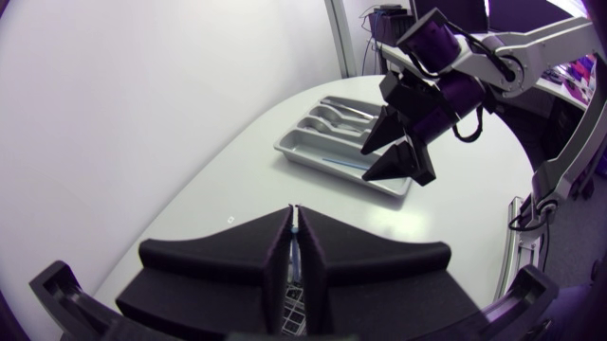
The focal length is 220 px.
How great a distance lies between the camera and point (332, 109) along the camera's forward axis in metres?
0.652

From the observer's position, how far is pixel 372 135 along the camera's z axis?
0.307 meters

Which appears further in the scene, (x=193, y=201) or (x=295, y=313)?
(x=193, y=201)

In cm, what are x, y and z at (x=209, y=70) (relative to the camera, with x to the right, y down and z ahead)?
(-28.6, -28.2, 64.2)

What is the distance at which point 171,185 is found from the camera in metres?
0.629

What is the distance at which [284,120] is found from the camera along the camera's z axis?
77.2cm

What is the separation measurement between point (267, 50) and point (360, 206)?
0.707 meters

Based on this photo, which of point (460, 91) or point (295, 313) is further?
point (295, 313)

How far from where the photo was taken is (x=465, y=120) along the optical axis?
510mm

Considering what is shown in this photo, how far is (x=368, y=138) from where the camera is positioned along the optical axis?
31.5 cm

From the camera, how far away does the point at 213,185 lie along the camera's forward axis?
2.038 feet

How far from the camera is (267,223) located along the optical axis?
76 mm

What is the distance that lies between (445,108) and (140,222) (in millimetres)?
809

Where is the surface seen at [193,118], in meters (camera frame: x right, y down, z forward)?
(-0.333, -0.118, 0.645)

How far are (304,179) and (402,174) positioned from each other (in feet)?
1.045

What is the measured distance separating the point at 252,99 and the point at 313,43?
491mm
